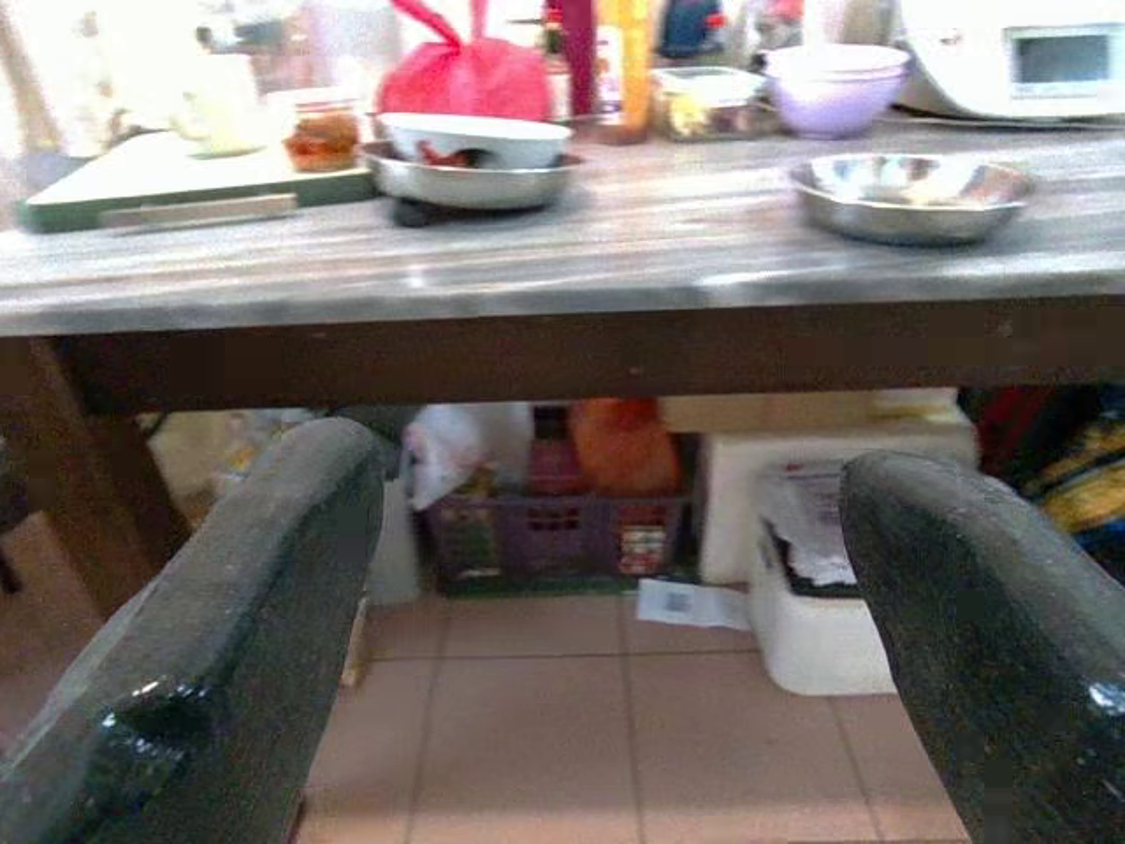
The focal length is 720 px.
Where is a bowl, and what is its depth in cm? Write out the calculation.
Location: (505, 145)
Opposite edges: (386, 134), (565, 148)
Apparent size = √((565 - 386)² + (148 - 134)²) = 180 px
Physical size ≈ 13.6 cm
Depth = focal length × physical size / apparent size = 720 × 13.6 / 180 = 54.4 cm
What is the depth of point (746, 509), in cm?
107.7
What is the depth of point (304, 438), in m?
0.090
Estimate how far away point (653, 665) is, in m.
1.060
